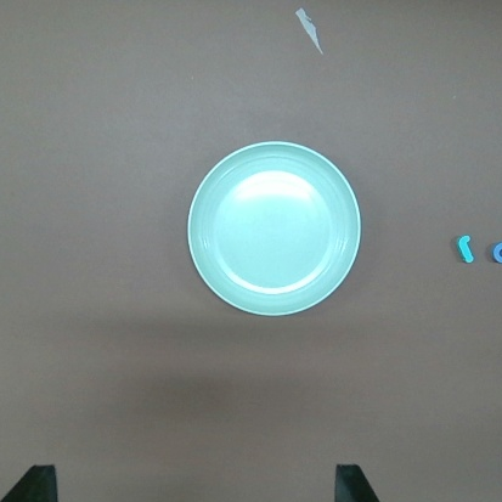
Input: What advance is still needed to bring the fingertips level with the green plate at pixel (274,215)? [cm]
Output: Approx. 40.3 cm
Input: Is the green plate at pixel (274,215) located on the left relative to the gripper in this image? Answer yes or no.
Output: No
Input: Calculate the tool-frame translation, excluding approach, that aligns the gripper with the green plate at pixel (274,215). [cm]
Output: Right 6.4 cm, up 12.3 cm
